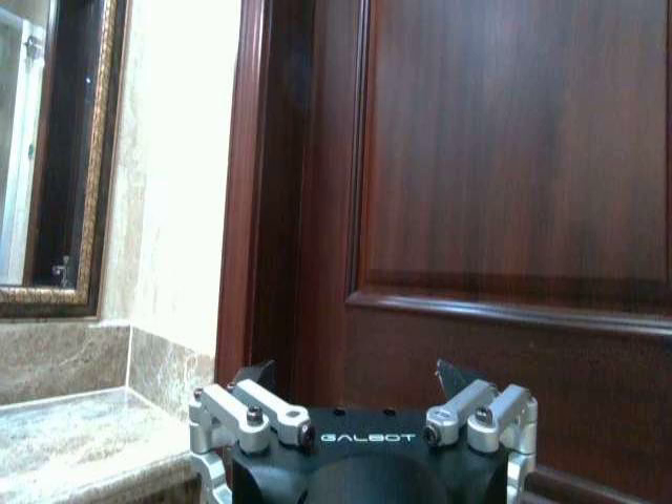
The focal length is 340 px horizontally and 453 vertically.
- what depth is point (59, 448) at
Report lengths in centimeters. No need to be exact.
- 52 cm
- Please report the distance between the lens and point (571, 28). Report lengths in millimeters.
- 390 mm
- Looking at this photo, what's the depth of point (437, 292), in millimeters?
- 467 mm
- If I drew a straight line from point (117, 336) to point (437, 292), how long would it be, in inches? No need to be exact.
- 28 in
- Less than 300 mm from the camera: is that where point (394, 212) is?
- no
